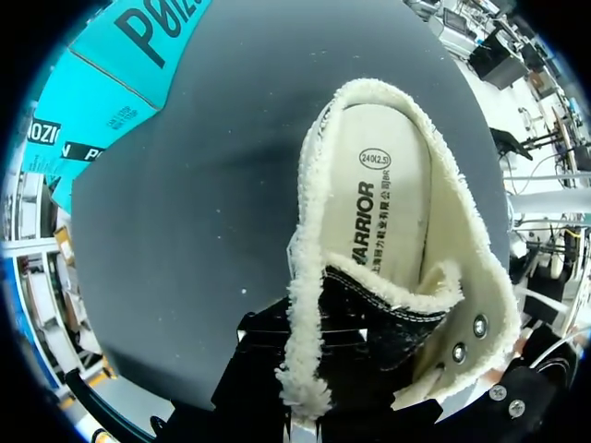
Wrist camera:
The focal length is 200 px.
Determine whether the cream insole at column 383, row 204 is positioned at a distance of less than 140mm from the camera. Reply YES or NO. YES
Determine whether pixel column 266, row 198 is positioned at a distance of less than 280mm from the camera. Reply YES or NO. YES
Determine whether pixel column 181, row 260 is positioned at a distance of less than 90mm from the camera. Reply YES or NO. NO
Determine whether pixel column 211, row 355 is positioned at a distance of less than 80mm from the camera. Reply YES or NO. NO
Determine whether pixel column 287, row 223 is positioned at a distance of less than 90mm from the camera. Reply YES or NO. NO
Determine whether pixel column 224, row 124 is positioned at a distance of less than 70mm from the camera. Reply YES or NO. NO
